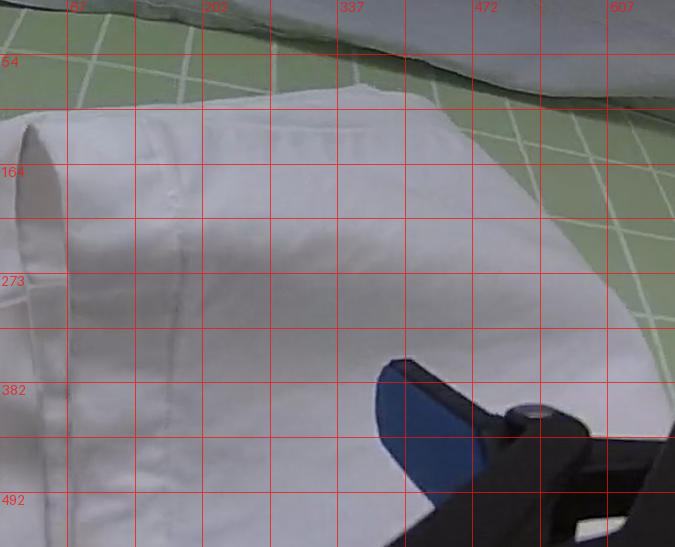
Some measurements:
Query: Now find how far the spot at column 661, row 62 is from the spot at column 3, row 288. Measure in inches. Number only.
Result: 13.4
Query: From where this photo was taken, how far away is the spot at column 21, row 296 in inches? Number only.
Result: 6.3
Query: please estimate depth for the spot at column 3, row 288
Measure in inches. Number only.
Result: 6.3
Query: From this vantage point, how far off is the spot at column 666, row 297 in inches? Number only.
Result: 11.7
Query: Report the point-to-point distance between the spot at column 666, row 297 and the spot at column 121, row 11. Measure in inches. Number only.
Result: 10.4
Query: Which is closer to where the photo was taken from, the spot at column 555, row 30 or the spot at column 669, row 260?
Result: spot at column 669, row 260
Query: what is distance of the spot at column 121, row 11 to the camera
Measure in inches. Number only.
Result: 12.8
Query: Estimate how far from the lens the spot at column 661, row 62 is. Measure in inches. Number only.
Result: 14.6
